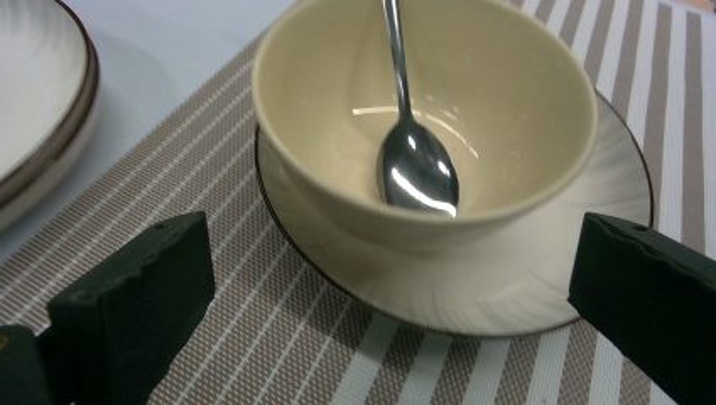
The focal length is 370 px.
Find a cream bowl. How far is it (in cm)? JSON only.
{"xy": [504, 90], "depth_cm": 16.7}
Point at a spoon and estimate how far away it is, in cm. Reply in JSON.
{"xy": [419, 186], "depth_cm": 15.1}
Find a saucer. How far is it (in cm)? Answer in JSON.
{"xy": [485, 289], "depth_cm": 15.7}
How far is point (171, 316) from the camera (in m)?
0.069
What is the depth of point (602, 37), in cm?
27.6
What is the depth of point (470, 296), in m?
0.153
